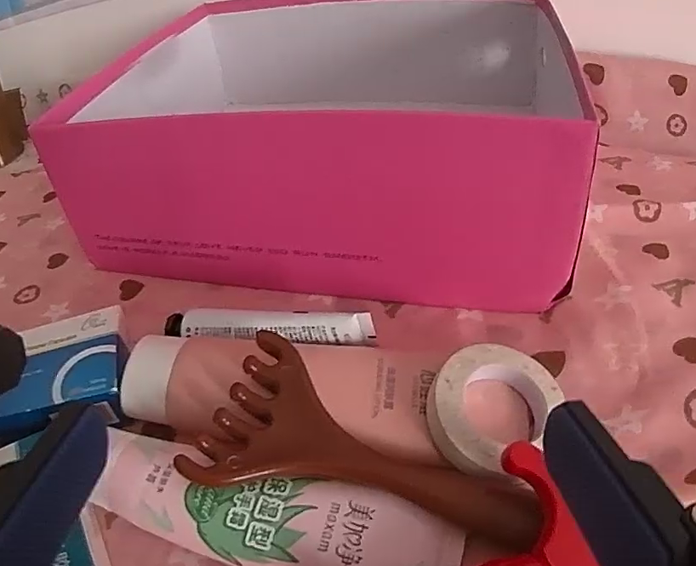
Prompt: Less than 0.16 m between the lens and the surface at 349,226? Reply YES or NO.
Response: NO

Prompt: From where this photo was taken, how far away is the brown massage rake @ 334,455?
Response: 0.175 m

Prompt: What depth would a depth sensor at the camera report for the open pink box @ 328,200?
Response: 0.231 m

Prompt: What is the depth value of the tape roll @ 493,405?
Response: 0.202 m

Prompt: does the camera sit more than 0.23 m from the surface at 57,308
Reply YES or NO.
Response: YES

